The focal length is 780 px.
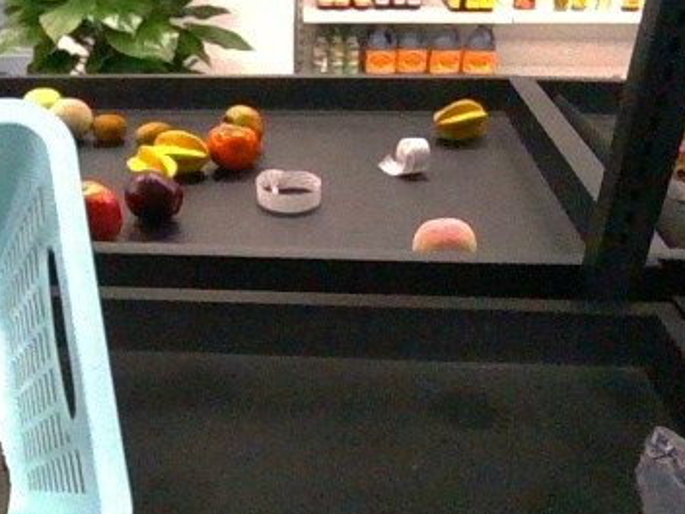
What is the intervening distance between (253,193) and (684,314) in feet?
2.082

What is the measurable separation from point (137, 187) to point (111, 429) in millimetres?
741

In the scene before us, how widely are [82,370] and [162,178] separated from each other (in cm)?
73.6

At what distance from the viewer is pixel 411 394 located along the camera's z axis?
2.655ft

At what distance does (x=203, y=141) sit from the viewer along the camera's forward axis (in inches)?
55.99

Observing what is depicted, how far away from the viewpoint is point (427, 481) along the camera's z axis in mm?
706

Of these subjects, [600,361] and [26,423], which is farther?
[600,361]

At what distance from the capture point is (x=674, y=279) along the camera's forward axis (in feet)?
3.114

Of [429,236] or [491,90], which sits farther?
[491,90]

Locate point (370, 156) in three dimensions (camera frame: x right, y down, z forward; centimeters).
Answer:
(4.6, -17.5, 137.8)

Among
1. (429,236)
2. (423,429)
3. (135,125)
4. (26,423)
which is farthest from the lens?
(135,125)

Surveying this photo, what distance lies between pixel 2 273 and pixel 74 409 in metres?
0.157

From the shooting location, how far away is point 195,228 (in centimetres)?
111.9

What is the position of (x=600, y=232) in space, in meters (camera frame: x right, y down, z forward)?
(0.274, -0.026, 0.875)

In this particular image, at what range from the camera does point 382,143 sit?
1.438 metres

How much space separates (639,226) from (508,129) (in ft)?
2.183

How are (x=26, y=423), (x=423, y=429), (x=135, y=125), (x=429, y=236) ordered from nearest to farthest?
(x=26, y=423), (x=423, y=429), (x=429, y=236), (x=135, y=125)

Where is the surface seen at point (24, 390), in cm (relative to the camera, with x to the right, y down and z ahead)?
(-23.2, 9.8, 54.0)

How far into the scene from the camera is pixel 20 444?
0.551m

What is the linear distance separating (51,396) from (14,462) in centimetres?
11.5

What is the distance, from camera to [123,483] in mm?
410

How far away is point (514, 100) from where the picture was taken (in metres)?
1.531

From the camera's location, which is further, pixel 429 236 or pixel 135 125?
pixel 135 125
